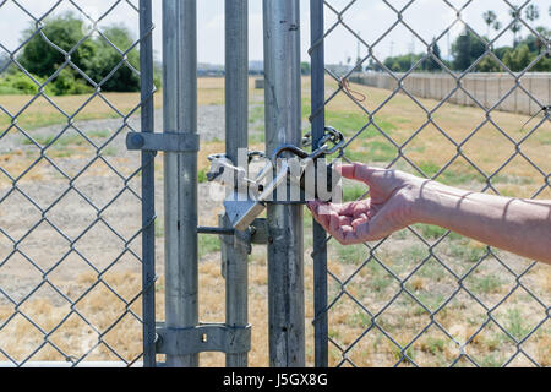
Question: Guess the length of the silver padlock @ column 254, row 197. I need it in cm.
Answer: Around 9.7 cm long.

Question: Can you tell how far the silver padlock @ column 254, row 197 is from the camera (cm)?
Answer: About 109.1 cm.

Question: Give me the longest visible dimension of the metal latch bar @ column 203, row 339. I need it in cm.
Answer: around 11.6 cm

